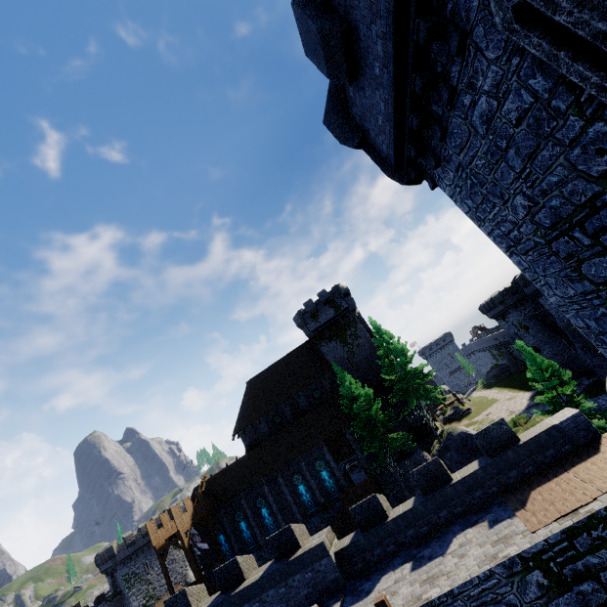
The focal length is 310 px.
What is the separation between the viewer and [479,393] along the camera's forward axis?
7998 centimetres

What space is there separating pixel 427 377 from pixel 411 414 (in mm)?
6954

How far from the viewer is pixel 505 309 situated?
55.5 m

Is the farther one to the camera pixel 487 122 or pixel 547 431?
pixel 547 431

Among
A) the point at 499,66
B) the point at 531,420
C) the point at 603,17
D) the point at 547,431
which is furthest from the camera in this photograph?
the point at 531,420

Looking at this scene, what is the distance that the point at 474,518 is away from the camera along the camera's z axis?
11.3 metres

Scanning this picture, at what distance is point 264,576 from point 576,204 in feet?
53.6

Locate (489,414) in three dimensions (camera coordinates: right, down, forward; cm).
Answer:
(3379, 2028, 5717)

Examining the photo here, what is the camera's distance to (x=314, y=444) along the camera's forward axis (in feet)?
111

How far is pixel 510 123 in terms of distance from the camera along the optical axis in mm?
5161

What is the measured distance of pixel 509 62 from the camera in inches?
177

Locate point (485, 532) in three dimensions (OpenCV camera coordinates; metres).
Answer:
(5.90, 7.42, 10.21)

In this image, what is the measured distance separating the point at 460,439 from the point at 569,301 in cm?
2651

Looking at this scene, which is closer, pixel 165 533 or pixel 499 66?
pixel 499 66

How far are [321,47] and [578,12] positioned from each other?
560 cm

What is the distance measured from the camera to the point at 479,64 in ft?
16.3

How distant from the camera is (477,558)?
365 inches

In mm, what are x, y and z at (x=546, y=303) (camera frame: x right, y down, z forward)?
(34118, 26, 44059)

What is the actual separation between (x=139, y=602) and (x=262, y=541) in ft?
119

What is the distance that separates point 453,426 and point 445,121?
97.6ft

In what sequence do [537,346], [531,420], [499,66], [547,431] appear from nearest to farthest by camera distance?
1. [499,66]
2. [547,431]
3. [531,420]
4. [537,346]

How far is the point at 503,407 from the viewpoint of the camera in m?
56.3

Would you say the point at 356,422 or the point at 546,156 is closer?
the point at 546,156
